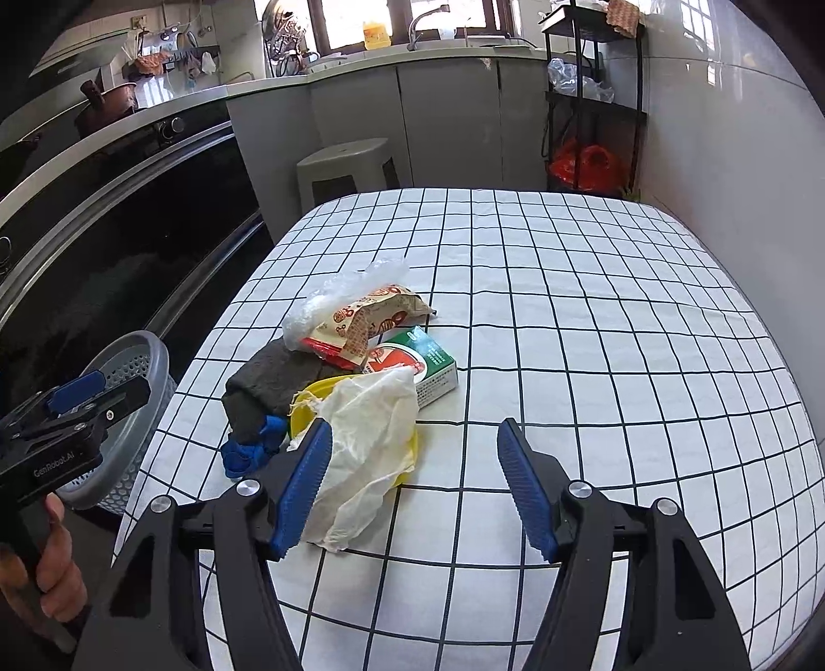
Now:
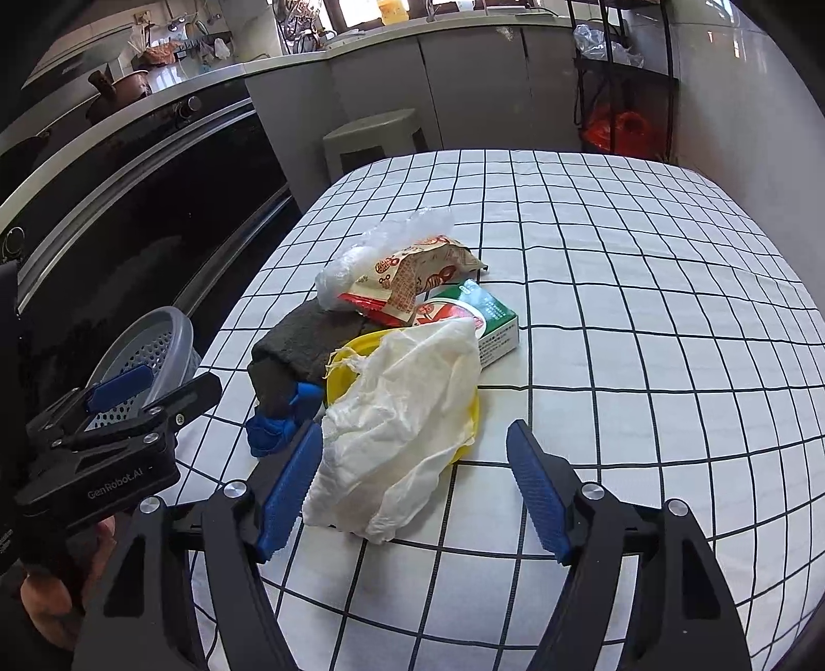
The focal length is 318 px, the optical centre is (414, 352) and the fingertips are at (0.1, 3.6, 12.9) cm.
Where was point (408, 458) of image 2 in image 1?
[356, 482]
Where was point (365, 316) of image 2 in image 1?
[324, 360]
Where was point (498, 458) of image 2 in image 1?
[437, 483]
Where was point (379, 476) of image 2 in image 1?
[333, 496]
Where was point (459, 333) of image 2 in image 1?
[399, 381]
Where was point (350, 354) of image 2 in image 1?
[310, 397]
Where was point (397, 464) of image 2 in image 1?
[347, 487]
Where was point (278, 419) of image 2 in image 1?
[248, 446]
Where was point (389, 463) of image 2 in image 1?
[340, 486]
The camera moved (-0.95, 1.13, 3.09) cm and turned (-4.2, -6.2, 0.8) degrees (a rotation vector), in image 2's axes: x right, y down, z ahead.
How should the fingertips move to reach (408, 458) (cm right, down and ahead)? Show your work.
Match in image 1: (356, 482)
Lens distortion: too large to triangulate
Depth ≈ 12.5 cm
Right of the camera ≈ -0.2 cm
Down from the camera ≈ 4.4 cm
From the fingertips = (right, down, depth) − fingertips = (-0.2, 4.4, 12.5) − (0.1, 3.6, 12.9) = (-0.3, 0.8, -0.4) cm
Between the fingers? yes
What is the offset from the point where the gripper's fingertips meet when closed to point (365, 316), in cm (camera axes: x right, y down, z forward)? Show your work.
Match in image 1: (324, 360)
Lens distortion: small
Without the rotation = (324, 360) rotated by (4.2, 6.2, -0.8) degrees = (360, 338)
Disparity in y = 338 − 316 = 22 px
Pixels from centre = 338 − 352 = -14 px
Depth = (focal length × move down − pixels from centre × move ahead) ÷ disparity = (318 × 1.13 − (-14) × 3.09) ÷ 22 = (359.34 − (-43.26)) ÷ 22 = 402.6 ÷ 22 = 18.3 cm
Right of the camera = (x − centre x) × depth ÷ focal length = (365 − 414) × 18.3 ÷ 318 = -2.8 cm
Down from the camera = (y − centre y) × depth ÷ focal length = (316 − 352) × 18.3 ÷ 318 = -2.1 cm
From the fingertips = (right, down, depth) − fingertips = (-2.8, -2.1, 18.3) − (0.1, 3.6, 12.9) = (-2.9, -5.7, 5.4) cm
Between the fingers? no
